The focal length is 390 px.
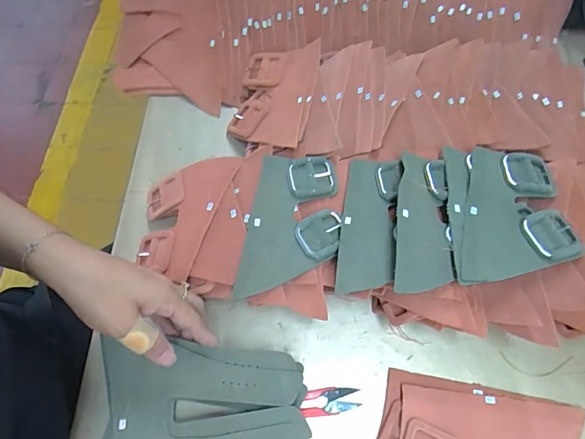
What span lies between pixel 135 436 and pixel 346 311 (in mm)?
221

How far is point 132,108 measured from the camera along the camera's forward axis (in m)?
1.304

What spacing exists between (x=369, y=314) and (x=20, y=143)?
57.53 inches

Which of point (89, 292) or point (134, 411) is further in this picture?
point (134, 411)

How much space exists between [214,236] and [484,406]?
297mm

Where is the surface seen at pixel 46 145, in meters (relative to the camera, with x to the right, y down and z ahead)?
(-0.856, -0.256, 1.348)

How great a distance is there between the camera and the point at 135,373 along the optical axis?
0.360 meters

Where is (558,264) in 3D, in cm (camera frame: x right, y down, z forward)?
(23.3, 4.0, 34.0)

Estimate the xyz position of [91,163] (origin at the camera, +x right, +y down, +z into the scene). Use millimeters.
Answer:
(-669, -186, 1292)

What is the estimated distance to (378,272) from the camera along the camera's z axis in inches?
12.71

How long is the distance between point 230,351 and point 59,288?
156 mm

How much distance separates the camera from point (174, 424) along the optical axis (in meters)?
0.343

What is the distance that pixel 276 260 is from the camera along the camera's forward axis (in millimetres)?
357

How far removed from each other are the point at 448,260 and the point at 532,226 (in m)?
0.082

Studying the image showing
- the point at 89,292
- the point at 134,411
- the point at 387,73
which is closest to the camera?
the point at 89,292

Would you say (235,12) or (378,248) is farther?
(235,12)

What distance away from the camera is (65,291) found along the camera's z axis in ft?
0.909

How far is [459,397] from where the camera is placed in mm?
358

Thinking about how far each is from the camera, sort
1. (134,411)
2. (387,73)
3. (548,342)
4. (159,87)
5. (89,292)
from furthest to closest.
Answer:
(159,87)
(387,73)
(134,411)
(548,342)
(89,292)

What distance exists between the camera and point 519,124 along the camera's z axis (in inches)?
16.61

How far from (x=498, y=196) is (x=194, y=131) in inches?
13.76

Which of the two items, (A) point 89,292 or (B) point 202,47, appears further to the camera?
(B) point 202,47

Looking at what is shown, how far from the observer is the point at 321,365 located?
37.5 centimetres
